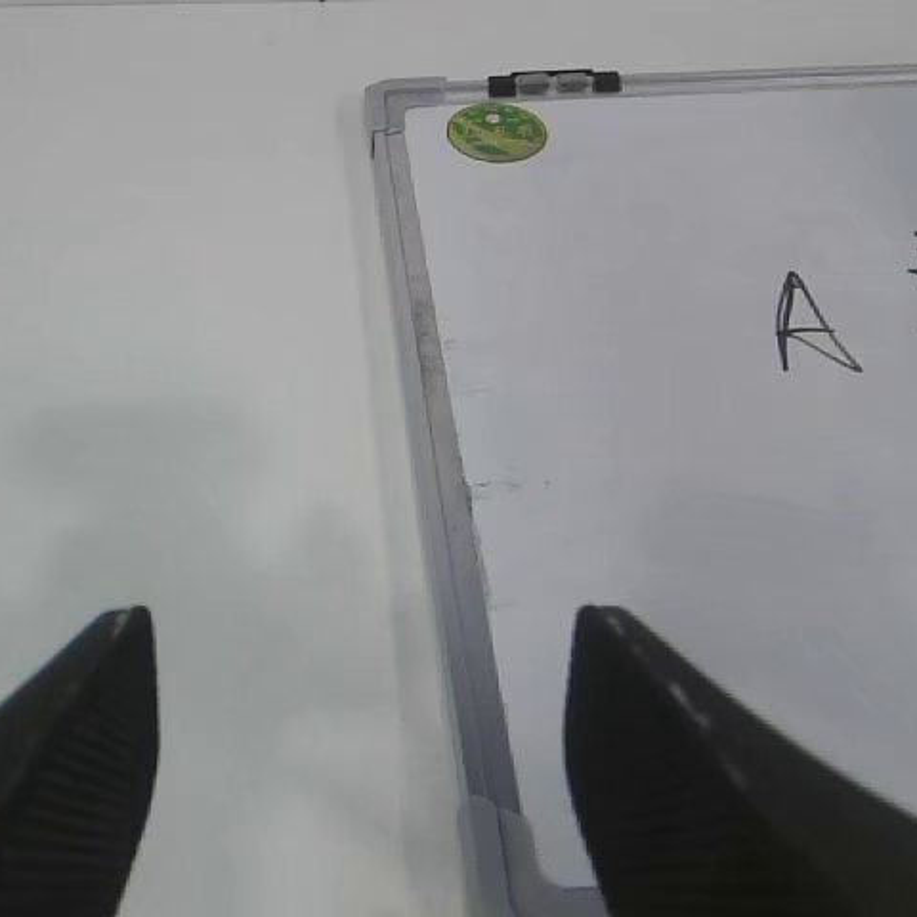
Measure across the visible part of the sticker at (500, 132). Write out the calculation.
Physical span ~ 5.3 cm
Edge pixels: (447, 132), (547, 132)
Apparent span = 547 - 447 = 100 px
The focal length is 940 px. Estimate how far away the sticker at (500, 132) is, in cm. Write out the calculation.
Distance from the camera = focal length * physical span / apparent span = 940 * 5.3 / 100 = 49.8 cm
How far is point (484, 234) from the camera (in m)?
0.456
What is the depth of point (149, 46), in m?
0.571
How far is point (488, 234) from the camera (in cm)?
45.6
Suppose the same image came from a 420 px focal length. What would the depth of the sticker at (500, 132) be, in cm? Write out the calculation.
Distance from the camera = focal length * physical span / apparent span = 420 * 5.3 / 100 = 22.3 cm
